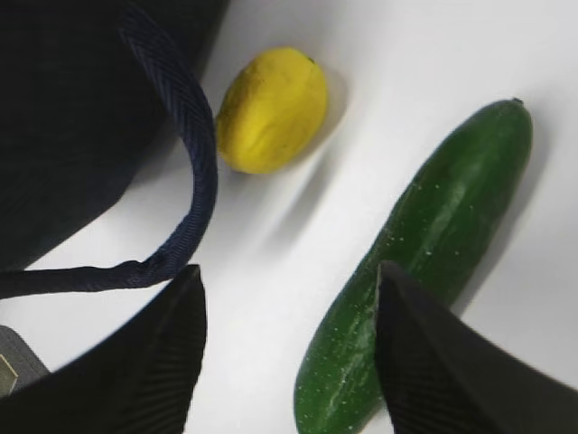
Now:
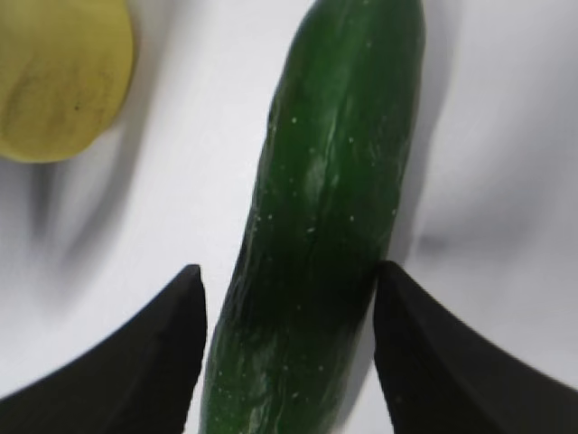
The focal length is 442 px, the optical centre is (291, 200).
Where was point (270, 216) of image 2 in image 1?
[401, 238]
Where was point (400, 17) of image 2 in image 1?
[506, 142]
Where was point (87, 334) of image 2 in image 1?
[232, 301]
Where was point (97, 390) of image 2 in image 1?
on the gripper
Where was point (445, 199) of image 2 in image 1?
[516, 264]
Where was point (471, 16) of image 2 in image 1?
[556, 149]
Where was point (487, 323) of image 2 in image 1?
[530, 361]
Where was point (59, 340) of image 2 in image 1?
[210, 301]
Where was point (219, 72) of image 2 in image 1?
[377, 148]
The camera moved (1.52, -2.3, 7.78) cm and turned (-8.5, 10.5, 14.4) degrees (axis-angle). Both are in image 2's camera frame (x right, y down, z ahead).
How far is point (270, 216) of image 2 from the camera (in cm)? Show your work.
Match in image 1: (401, 238)
Lens distortion: small
Without the rotation = (401, 238) rotated by (8.5, -10.5, -14.4) degrees = (316, 155)
Disparity in y = 155 - 216 = -61 px
Pixels from centre = 155 - 200 = -45 px
Depth = (focal length * move down - pixels from centre * move ahead) / disparity = (442 * (-2.3) - (-45) * 7.78) / (-61) = (-1016.6 - (-350.1)) / (-61) = -666.5 / (-61) = 10.9 cm
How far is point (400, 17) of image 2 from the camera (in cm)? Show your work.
Match in image 1: (506, 142)
Lens distortion: small
Without the rotation = (506, 142) rotated by (8.5, -10.5, -14.4) degrees = (392, 39)
Disparity in y = 39 - 17 = 22 px
Pixels from centre = 39 - 200 = -161 px
Depth = (focal length * move down - pixels from centre * move ahead) / disparity = (442 * (-2.3) - (-161) * 7.78) / 22 = (-1016.6 - (-1252.58)) / 22 = 235.98 / 22 = 10.7 cm
